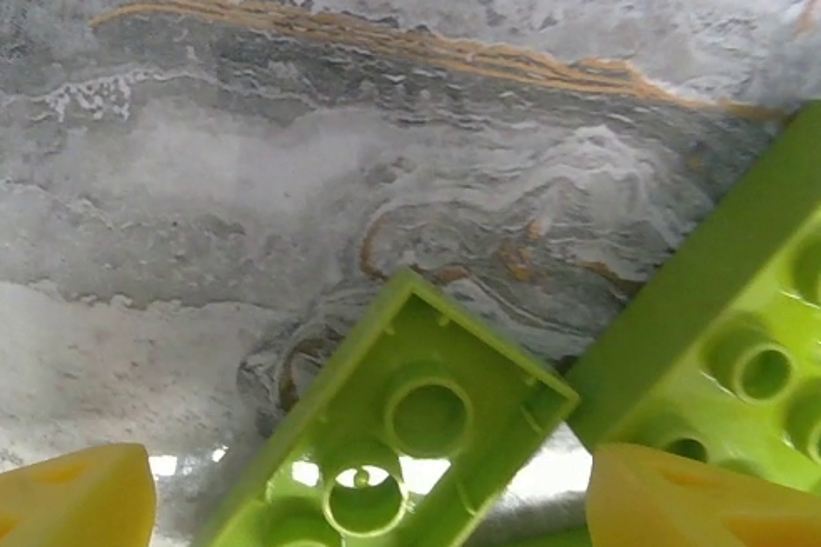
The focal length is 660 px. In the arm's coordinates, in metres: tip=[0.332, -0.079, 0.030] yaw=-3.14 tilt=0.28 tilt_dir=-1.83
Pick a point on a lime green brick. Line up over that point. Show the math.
Lime green brick: at (379, 402)
Spot straight below the gripper: (365, 454)
Gap right in the image ≈ 0.002 m
Gap up in the image ≈ 0.008 m
Image right, in the arm's axes = (cos(yaw), sin(yaw)) = (cos(-3.14), sin(-3.14)) = (-1.000, -0.002)
Image up, in the arm's axes = (-sin(yaw), cos(yaw)) = (0.002, -1.000)
Move = gap right · image right + gap up · image up = 0.002 · (-1.000, -0.002) + 0.008 · (0.002, -1.000) = (-0.002, -0.008) m
New position = tip + move = (0.332, -0.079) + (-0.002, -0.008) = (0.330, -0.087) m
Distance to move = √((-0.002)² + (-0.008)²) = 0.008 m
Already lined up (within 0.02 m)? 0.008 < 0.02, so yes
